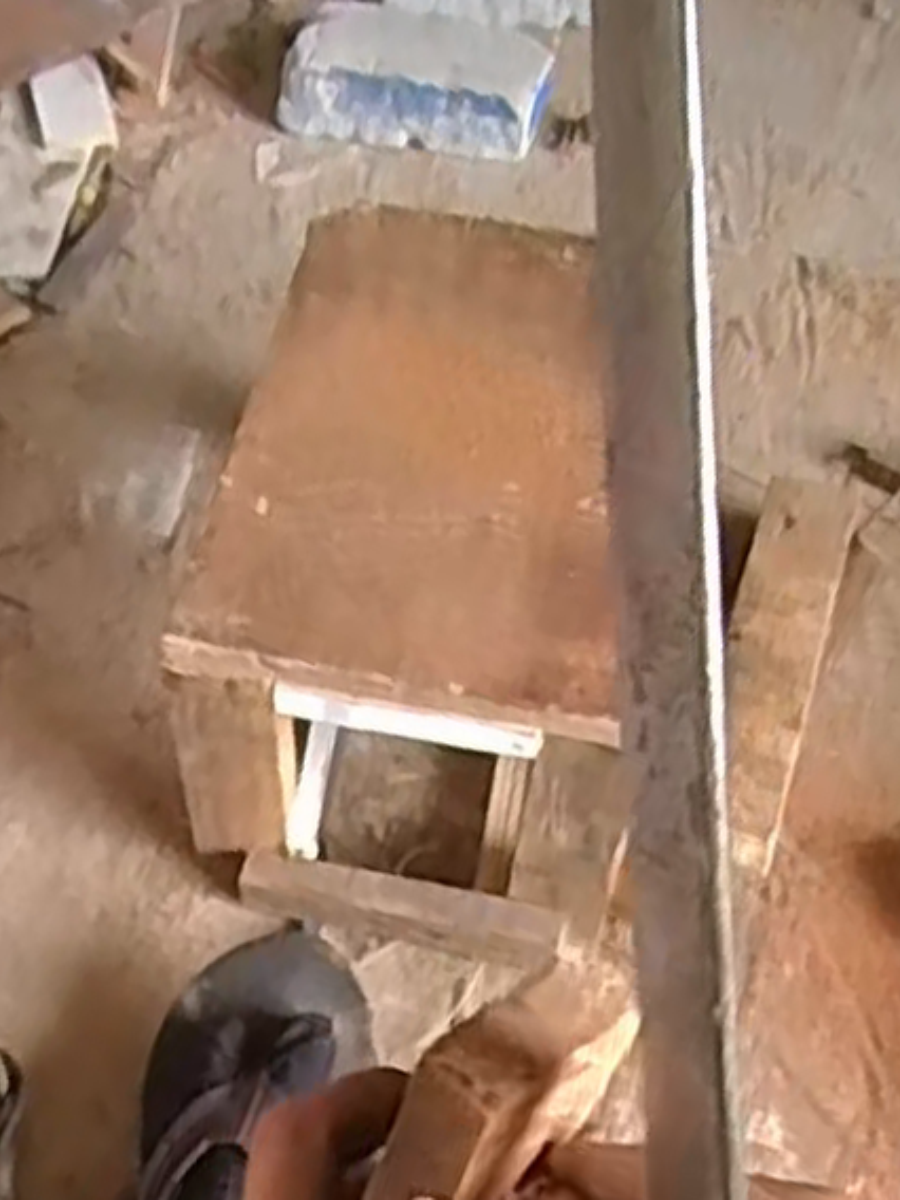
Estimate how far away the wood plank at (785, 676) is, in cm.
85.6
